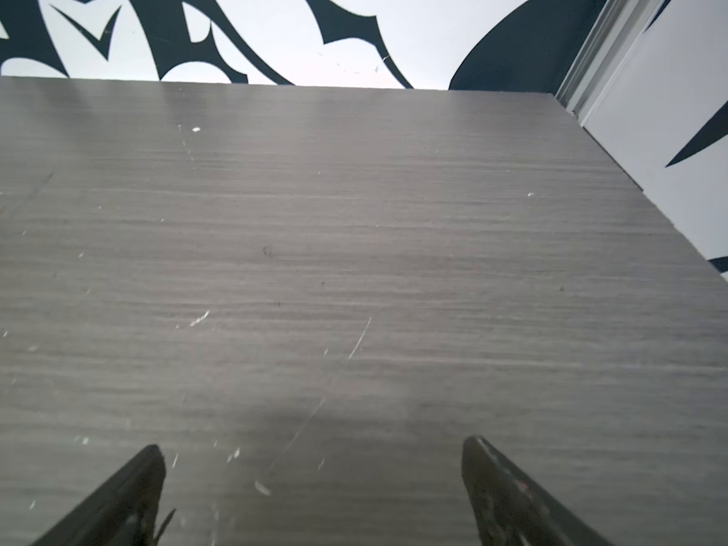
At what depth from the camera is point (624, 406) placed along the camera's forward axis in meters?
0.168

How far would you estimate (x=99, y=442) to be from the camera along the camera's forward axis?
123 mm

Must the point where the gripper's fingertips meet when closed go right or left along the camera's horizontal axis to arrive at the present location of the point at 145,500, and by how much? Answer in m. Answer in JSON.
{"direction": "left", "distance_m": 0.038}

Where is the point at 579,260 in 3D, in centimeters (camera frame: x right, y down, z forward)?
(14.4, -0.8, 23.0)

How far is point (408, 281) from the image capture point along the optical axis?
0.653 ft

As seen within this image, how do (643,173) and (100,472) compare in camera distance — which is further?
(643,173)

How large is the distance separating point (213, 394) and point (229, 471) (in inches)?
1.30

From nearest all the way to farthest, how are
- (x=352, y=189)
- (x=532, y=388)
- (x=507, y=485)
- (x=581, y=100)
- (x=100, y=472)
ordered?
1. (x=507, y=485)
2. (x=100, y=472)
3. (x=532, y=388)
4. (x=352, y=189)
5. (x=581, y=100)

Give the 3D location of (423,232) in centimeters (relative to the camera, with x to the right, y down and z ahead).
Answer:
(4.1, -2.7, 22.9)

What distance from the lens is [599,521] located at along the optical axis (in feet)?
0.446

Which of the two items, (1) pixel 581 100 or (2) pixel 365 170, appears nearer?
(2) pixel 365 170

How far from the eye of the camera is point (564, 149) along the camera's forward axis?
33.1 centimetres

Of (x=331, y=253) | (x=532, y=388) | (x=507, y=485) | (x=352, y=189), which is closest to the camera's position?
(x=507, y=485)

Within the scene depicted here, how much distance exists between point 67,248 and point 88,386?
106mm

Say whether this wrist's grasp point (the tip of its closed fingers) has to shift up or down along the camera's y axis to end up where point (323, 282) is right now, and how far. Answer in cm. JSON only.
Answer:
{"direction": "up", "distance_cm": 4.4}

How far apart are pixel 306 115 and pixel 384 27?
0.142 metres

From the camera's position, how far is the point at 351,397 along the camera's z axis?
150 millimetres

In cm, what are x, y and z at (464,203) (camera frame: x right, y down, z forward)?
(7.8, -5.2, 25.6)

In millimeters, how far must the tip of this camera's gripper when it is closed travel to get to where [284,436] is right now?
51

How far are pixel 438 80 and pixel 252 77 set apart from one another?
0.240m

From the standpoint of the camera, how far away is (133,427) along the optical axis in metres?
0.128

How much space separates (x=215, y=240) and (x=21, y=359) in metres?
0.118

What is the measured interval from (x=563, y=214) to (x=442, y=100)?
19.5 centimetres

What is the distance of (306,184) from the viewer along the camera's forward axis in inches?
9.79

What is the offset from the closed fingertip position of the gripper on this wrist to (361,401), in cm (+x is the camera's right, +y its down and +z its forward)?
(1.2, 0.9, 5.6)

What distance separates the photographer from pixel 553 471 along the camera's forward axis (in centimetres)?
14.4

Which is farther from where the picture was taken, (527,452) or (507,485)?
(527,452)
